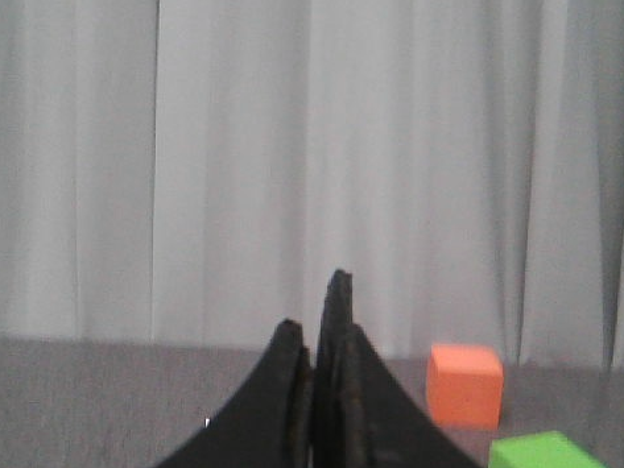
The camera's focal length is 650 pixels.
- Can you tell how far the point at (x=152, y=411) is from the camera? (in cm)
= 64.2
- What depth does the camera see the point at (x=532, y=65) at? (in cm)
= 71.5
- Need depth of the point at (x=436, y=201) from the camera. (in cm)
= 74.1
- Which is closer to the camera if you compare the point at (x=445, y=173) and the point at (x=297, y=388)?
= point at (x=297, y=388)
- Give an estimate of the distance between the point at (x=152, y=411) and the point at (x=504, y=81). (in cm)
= 51.8
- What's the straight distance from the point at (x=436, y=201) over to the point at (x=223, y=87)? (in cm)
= 27.4
